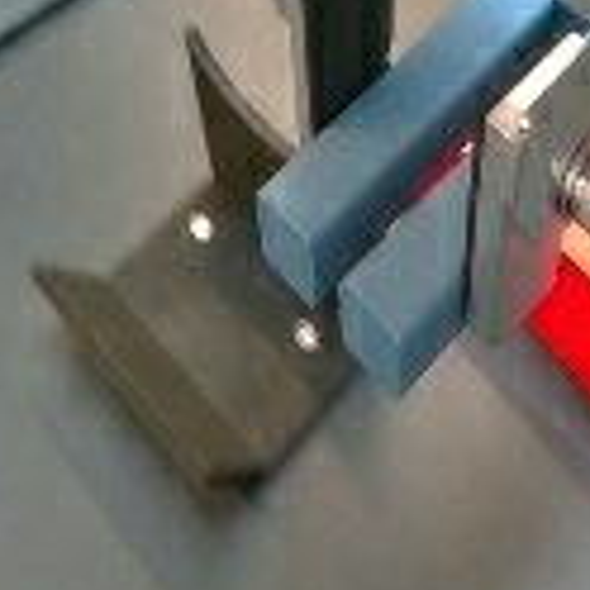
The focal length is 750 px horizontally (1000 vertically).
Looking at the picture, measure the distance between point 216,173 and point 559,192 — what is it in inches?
11.86

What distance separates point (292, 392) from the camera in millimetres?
335

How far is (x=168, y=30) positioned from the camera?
0.482 metres

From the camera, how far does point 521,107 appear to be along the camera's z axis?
10.5 cm

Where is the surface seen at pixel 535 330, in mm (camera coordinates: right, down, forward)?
(114, 13, 342)

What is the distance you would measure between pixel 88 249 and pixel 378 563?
19.8cm

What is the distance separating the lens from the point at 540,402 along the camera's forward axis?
326mm

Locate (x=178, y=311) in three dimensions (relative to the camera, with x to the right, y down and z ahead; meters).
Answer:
(-0.054, 0.006, 0.364)

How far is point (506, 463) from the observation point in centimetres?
31.3

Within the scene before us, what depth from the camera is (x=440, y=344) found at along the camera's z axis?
13.1cm

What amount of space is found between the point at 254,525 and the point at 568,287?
15.4 centimetres

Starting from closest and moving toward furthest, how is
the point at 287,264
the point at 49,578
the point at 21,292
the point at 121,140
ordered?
the point at 287,264 → the point at 49,578 → the point at 21,292 → the point at 121,140

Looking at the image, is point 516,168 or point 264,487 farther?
point 264,487

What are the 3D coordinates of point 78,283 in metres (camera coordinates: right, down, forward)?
(-0.098, -0.004, 0.356)

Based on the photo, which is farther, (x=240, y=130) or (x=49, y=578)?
(x=240, y=130)

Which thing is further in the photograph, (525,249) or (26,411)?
(26,411)

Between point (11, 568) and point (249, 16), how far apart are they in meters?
0.286

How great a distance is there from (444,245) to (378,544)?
0.192 metres

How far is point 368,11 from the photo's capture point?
14.4 centimetres

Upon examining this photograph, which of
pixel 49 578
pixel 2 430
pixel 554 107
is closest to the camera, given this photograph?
pixel 554 107

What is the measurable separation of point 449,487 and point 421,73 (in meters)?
0.191

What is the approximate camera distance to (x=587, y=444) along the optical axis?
313mm

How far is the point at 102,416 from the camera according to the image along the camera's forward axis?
13.72 inches
